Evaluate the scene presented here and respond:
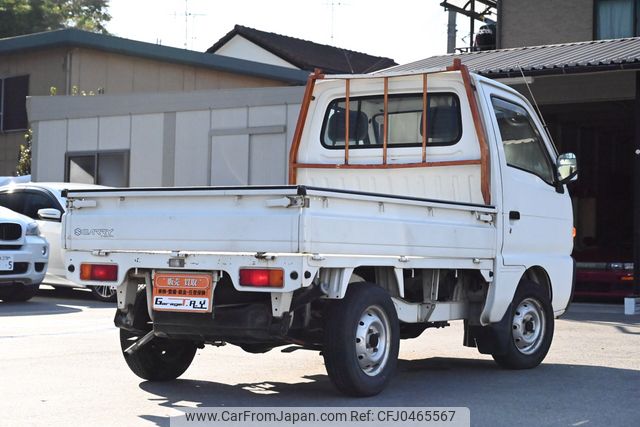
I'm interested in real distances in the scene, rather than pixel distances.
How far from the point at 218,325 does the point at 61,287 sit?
36.1 ft

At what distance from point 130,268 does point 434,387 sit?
240 centimetres

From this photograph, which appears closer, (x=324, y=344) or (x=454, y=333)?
(x=324, y=344)

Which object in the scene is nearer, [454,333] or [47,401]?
[47,401]

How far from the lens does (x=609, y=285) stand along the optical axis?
57.8 ft

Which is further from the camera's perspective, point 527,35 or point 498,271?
point 527,35

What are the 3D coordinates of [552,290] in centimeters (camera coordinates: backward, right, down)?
(-982, 205, 68)

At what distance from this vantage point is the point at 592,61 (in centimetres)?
1599

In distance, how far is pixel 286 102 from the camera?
19.9m

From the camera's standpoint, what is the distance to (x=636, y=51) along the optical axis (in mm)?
16531

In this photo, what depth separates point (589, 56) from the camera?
16.9 m

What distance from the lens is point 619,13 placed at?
23688mm

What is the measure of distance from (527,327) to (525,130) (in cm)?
171

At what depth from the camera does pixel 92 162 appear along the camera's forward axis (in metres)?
22.9

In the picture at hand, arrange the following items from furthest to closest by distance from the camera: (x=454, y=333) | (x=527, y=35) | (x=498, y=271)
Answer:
(x=527, y=35) → (x=454, y=333) → (x=498, y=271)

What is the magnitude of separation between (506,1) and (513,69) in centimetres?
883

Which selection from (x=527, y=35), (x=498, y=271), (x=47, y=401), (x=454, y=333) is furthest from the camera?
(x=527, y=35)

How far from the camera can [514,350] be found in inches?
360

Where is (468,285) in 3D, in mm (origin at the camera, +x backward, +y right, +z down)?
(-9062, 1208, 586)

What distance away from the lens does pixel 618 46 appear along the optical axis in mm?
18141

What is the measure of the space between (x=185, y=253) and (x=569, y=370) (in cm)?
367

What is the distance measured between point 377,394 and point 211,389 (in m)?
1.25

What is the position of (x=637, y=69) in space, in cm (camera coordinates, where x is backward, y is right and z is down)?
(-1559, 444, -202)
